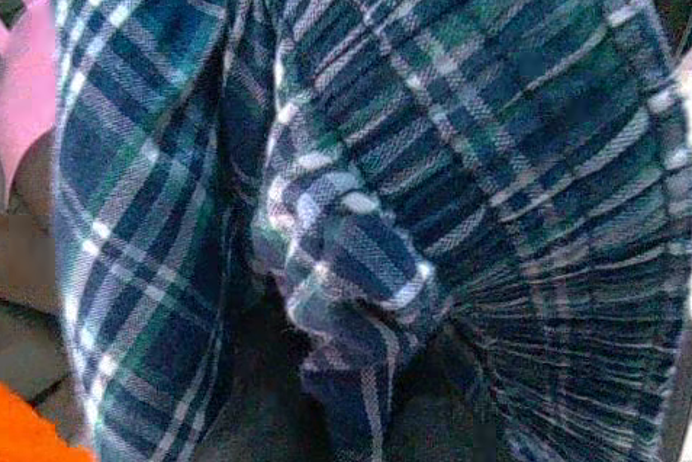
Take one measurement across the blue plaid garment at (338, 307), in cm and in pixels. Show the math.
True size ≈ 8.2 cm
Edge pixels: (64, 307), (684, 307)
Size in pixels = 684 − 64 = 620 px
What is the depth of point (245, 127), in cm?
7.7
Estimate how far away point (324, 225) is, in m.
0.06
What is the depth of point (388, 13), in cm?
6.3
